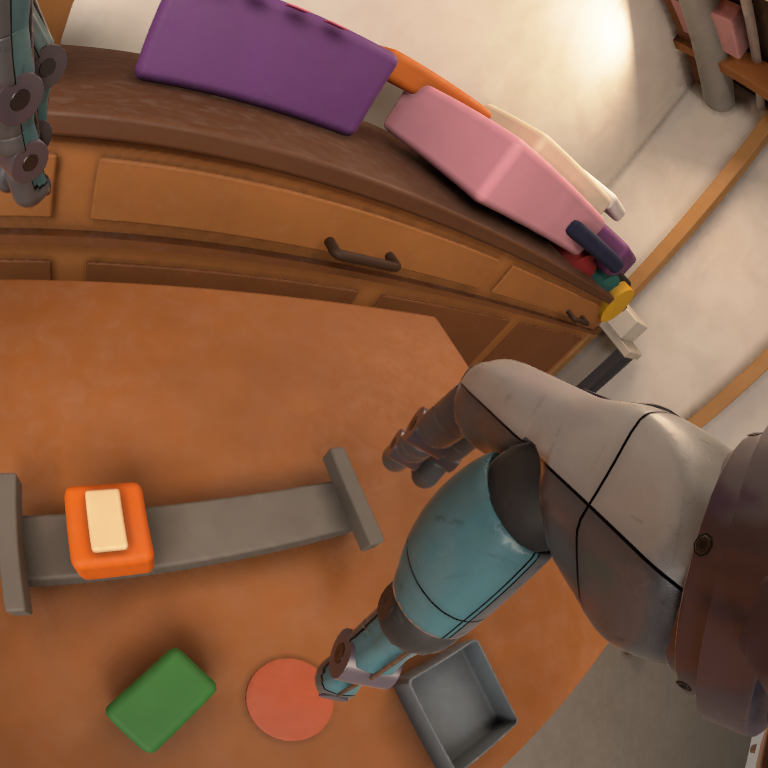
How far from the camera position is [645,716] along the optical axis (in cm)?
123.5

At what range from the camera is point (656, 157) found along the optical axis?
6.738 ft

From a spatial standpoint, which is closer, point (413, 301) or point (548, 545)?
point (548, 545)

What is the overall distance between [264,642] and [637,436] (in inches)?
14.61

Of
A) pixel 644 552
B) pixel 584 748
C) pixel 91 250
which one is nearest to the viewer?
pixel 644 552

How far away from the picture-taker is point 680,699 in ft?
4.613

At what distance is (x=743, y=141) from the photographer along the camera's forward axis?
1.489m

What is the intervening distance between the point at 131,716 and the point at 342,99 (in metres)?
1.175

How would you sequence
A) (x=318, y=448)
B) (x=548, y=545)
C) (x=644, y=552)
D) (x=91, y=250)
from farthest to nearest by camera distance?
(x=91, y=250)
(x=318, y=448)
(x=548, y=545)
(x=644, y=552)

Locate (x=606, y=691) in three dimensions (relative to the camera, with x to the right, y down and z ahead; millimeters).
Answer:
(1097, 1516, 1277)

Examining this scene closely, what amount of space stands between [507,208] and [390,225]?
0.378 meters

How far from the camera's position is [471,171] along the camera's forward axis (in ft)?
3.052

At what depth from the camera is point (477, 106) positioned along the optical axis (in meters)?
1.103

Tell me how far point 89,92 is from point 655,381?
10.089 ft

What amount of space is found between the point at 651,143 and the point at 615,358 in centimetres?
175.2

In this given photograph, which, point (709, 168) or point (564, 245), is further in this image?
point (709, 168)

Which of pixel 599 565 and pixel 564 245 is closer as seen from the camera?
pixel 599 565

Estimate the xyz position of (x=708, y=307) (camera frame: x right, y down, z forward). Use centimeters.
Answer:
(214.6, -50.6, 192.2)

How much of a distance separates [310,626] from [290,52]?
3.528 feet

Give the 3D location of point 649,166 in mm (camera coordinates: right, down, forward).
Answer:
(1973, -1616, 2113)

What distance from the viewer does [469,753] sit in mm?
283

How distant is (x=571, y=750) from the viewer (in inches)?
39.03

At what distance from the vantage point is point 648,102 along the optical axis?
177.5 cm
